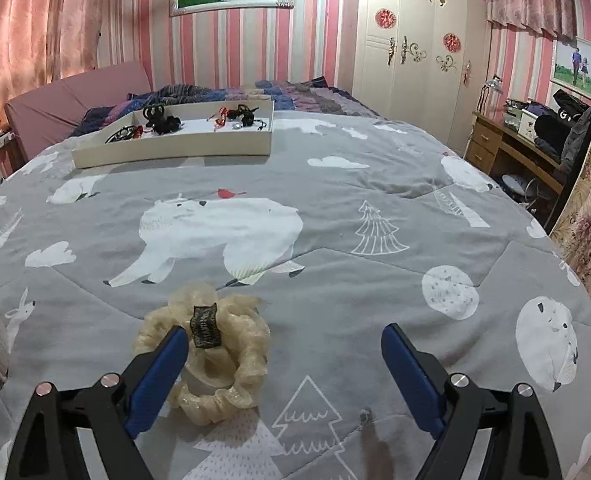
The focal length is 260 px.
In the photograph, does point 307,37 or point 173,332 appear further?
point 307,37

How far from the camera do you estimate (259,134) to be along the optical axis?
318mm

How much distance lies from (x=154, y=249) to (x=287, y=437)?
167 mm

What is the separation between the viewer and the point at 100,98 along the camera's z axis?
5.055 feet

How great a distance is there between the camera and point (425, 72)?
202.3 centimetres

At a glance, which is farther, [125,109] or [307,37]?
[307,37]

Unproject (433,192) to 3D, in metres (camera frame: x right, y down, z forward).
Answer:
(0.178, -0.063, 0.304)

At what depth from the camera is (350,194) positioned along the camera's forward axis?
0.904 ft

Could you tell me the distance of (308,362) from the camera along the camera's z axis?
0.436 ft

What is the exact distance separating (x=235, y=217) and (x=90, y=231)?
150mm

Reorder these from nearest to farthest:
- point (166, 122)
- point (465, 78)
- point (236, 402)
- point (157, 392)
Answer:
point (157, 392)
point (236, 402)
point (166, 122)
point (465, 78)

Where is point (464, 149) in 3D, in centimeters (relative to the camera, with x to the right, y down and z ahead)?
(202.6, -109.8, 255.1)

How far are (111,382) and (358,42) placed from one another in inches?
105.66

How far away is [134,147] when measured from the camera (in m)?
0.307

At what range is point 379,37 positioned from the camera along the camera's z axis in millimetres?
1829

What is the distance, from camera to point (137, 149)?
0.310 m

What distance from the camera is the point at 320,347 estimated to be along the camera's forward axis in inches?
5.55

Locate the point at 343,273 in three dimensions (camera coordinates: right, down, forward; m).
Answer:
(0.035, 0.024, 0.186)

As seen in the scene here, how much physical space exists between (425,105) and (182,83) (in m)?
2.691

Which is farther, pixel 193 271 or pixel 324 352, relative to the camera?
pixel 193 271

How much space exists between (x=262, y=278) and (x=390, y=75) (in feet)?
8.765

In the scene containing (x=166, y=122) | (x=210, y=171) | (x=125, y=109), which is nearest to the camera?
(x=210, y=171)

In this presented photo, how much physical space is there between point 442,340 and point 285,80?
3106mm
